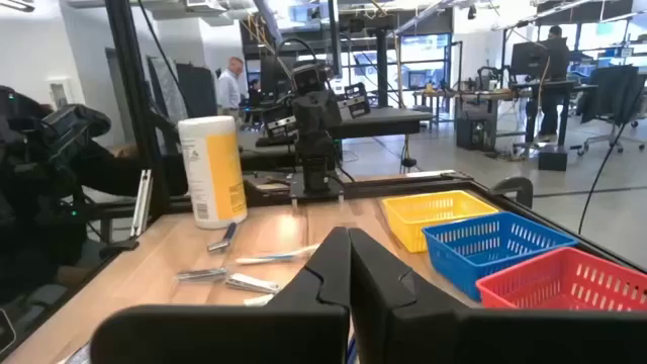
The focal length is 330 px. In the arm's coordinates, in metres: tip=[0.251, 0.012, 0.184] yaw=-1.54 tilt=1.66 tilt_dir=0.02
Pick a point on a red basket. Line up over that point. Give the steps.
Red basket: at (567, 279)
Going straight down, the gripper lands: below the picture
Error right in the picture ≈ 0.263 m
Error up in the picture ≈ 0.234 m
Picture right, in the arm's axes = (cos(yaw), sin(yaw)) = (cos(-1.54), sin(-1.54)) = (0.031, -1.000)
Picture up, in the arm's axes = (-sin(yaw), cos(yaw)) = (1.000, 0.031)
Move = error right * picture right + error up * picture up = 0.263 * (0.031, -1.000) + 0.234 * (1.000, 0.031) = (0.242, -0.256) m
Target = tip + move = (0.251, 0.012) + (0.242, -0.256) = (0.493, -0.244) m
Distance to move = sqrt(0.242^2 + (-0.256)^2) = 0.352 m
Lined up before moving (within 0.02 m)? 0.352 >= 0.02, so no
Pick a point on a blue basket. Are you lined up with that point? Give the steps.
Blue basket: at (479, 246)
Going straight down, the gripper lands: below the picture
Error right in the picture ≈ 0.215 m
Error up in the picture ≈ 0.349 m
Picture right, in the arm's axes = (cos(yaw), sin(yaw)) = (cos(-1.54), sin(-1.54)) = (0.031, -1.000)
Picture up, in the arm's axes = (-sin(yaw), cos(yaw)) = (1.000, 0.031)
Move = error right * picture right + error up * picture up = 0.215 * (0.031, -1.000) + 0.349 * (1.000, 0.031) = (0.356, -0.204) m
Target = tip + move = (0.251, 0.012) + (0.356, -0.204) = (0.607, -0.192) m
Distance to move = sqrt(0.356^2 + (-0.204)^2) = 0.410 m
Lined up (within 0.02 m)? 0.410 >= 0.02, so no
